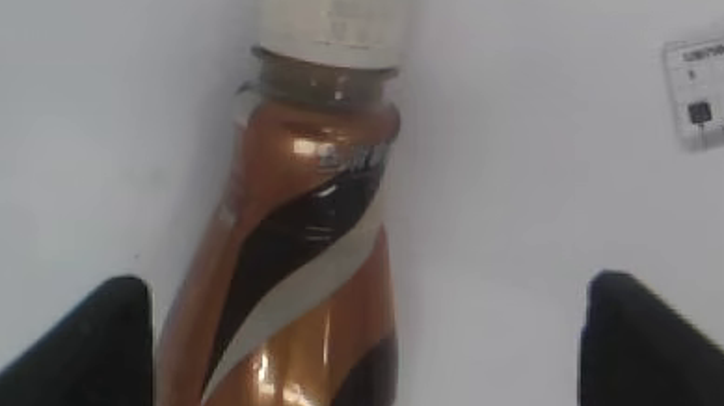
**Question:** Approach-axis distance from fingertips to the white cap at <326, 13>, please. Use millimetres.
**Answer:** Around 81 mm to go.

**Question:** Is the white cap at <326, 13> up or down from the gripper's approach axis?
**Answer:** It's up in the gripper's frame.

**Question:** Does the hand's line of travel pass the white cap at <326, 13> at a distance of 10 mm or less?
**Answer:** No

